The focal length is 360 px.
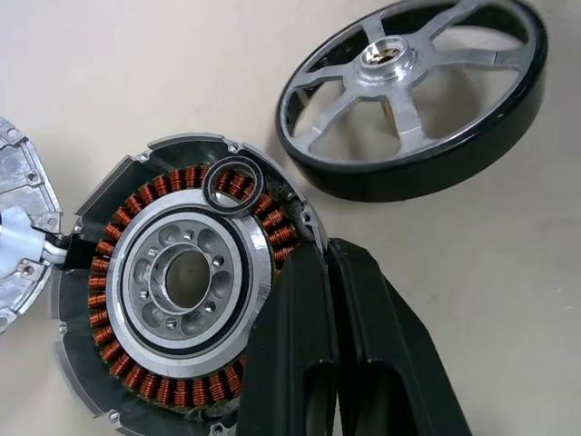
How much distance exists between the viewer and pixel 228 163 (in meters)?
0.113

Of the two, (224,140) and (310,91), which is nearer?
(224,140)

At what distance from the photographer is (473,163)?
0.310 ft

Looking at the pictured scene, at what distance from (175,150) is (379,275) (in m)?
0.081

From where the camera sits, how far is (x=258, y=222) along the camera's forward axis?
4.28 inches

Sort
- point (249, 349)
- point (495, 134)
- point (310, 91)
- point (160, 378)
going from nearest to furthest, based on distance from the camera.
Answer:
point (249, 349), point (495, 134), point (160, 378), point (310, 91)

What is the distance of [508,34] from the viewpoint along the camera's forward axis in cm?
10.3

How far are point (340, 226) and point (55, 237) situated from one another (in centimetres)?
9.6

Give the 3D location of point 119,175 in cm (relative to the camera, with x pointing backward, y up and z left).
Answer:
(-12.1, 1.5, 5.9)

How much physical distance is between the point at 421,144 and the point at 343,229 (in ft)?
0.134

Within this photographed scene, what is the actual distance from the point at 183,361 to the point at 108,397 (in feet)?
0.088

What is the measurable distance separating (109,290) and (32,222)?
3.4 centimetres

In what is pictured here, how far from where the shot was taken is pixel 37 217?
0.118 metres

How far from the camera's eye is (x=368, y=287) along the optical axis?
0.070 m

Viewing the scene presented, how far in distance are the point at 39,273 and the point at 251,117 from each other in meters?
0.093

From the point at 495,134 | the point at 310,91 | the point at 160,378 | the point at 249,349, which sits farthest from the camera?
the point at 310,91

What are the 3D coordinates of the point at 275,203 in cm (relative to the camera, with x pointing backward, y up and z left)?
(-10.9, 0.5, 0.5)

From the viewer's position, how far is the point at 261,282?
10.4 cm

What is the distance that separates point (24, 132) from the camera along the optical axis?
0.572ft

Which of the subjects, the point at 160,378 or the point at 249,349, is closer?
the point at 249,349

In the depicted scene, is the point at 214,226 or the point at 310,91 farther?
the point at 310,91

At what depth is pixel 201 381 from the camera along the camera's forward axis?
0.343 feet

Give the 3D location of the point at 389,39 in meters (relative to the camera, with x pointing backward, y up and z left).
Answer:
(-0.113, 0.058, -0.031)
